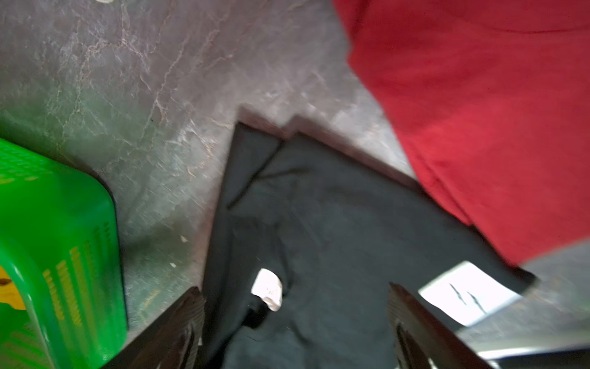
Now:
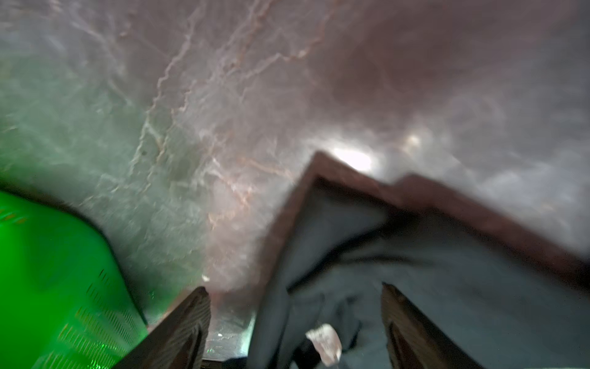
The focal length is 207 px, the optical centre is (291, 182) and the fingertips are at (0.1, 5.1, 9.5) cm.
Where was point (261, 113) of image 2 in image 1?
[215, 88]
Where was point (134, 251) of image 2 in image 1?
[132, 215]
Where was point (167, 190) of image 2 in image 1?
[162, 148]
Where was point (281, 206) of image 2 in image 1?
[229, 152]
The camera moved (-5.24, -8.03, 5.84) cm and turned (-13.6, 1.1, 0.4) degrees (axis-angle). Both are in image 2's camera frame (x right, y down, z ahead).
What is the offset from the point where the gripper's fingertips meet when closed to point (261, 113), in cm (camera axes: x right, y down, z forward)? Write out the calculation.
Match in image 1: (215, 88)
Lens distortion: small, but non-square pixels can throw off triangulation
Depth ≈ 8.5 cm
Right of the camera ≈ -1.2 cm
Down from the camera ≈ -2.6 cm
Offset = (right, down, depth) - fingertips = (-1.2, -2.6, 8.5) - (0.1, 5.1, 9.5) = (-1.3, -7.7, -1.0) cm
Is that point where the fingertips would close? no
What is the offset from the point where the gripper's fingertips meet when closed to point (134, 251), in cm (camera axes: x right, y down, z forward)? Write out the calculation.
Match in image 1: (132, 215)
Lens distortion: small
Without the rotation = (132, 215) rotated by (13.6, -1.1, -0.4) degrees = (127, 167)
Parallax in y = 167 - 251 = -84 px
Pixels from centre = 167 - 182 = -15 px
Depth = (focal length · move down - pixels from centre · move ahead) / parallax = (207 · (-8.03) - (-15) · 5.84) / (-84) = (-1662.21 - (-87.6)) / (-84) = -1574.61 / (-84) = 18.7 cm
Right of the camera ≈ -14.2 cm
Down from the camera ≈ 5.9 cm
Offset = (right, down, depth) - fingertips = (-14.2, 5.9, 18.7) - (0.1, 5.1, 9.5) = (-14.3, 0.8, 9.2) cm
Is that point where the fingertips would close? no
